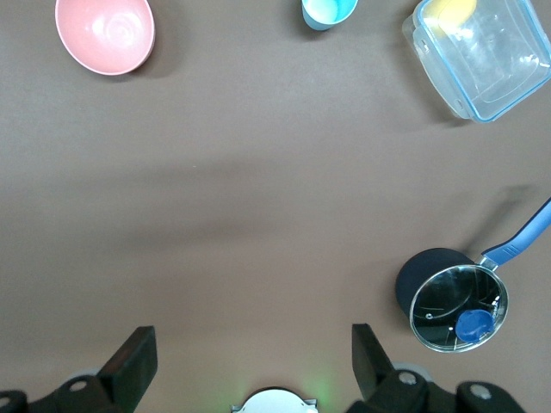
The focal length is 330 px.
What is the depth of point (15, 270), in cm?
62.1
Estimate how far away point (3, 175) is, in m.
0.572
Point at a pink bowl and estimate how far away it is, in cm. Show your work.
Location: (108, 34)
Opposite edges: (60, 37), (153, 37)
Span in pixels = 153 − 60 = 93 px
Real span ≈ 12.9 cm
Depth = focal length × real span ÷ span in pixels = 330 × 12.9 ÷ 93 = 45.8 cm
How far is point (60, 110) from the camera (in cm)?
54.6
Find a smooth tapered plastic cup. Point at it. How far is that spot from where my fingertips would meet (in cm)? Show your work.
Where the fingertips would meet: at (255, 329), depth ≈ 16.4 cm
Smooth tapered plastic cup: at (322, 15), depth ≈ 51.0 cm
Forward = object depth − fingertip depth = 51.0 − 16.4 = 34.6 cm
Right of the fingertips ≈ 8.0 cm
Down from the fingertips ≈ -35.8 cm
Straight-line distance = √(forward² + right² + down²) = √(34.6² + 8.0² + (-35.8)²) = 50.4 cm
